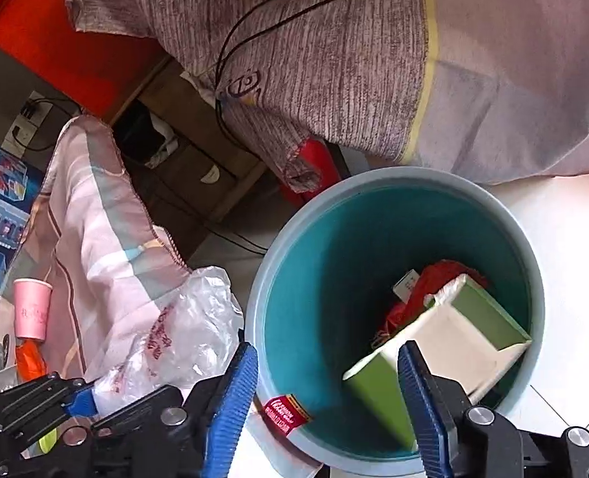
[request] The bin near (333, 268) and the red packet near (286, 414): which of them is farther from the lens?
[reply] The bin is the more distant one.
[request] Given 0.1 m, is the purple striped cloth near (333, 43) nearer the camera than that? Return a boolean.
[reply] False
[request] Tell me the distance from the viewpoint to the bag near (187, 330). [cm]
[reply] 14.6 cm.
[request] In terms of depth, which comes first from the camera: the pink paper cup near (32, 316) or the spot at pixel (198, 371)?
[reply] The spot at pixel (198, 371) sits closer.
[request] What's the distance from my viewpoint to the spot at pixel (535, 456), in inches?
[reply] Maybe 2.1 in.
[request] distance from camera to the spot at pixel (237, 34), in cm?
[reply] The spot at pixel (237, 34) sits about 39.8 cm away.
